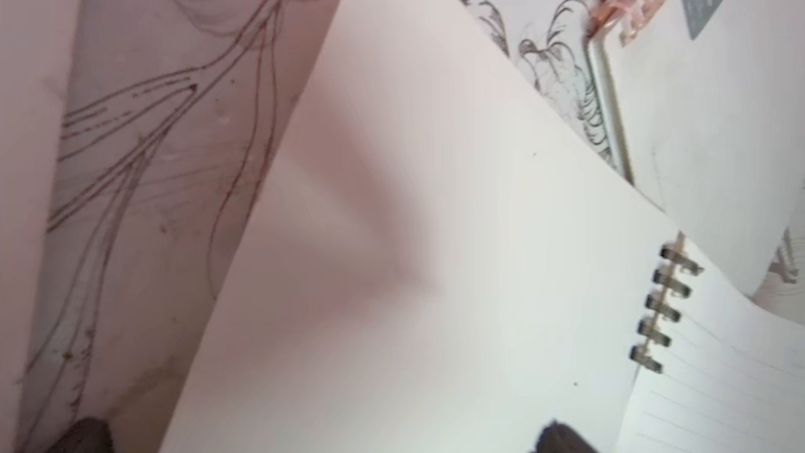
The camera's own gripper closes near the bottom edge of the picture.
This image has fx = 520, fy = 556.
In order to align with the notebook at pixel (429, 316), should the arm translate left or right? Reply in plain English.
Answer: To center on the notebook at pixel (429, 316), the arm must translate right.
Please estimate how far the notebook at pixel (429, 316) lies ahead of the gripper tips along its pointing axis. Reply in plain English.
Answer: In the gripper's forward direction, the gap from the tips to the notebook at pixel (429, 316) measures 4.5 cm.
